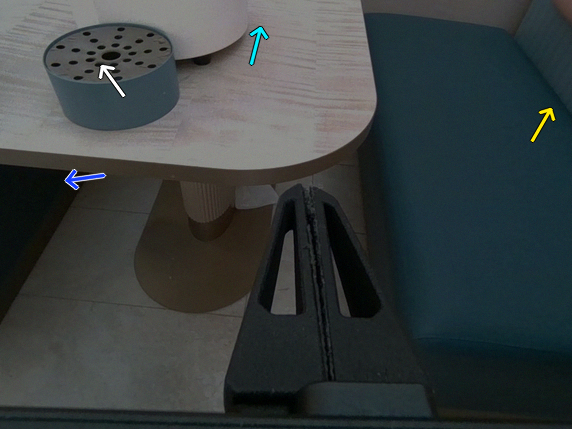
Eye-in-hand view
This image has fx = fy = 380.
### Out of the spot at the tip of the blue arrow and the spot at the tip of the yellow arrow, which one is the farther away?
The spot at the tip of the blue arrow.

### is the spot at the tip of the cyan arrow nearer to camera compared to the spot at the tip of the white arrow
No.

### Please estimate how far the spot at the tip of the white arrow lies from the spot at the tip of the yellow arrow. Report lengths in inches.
43.2 in.

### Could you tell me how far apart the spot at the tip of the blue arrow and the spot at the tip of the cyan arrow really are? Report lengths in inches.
38.1 in.

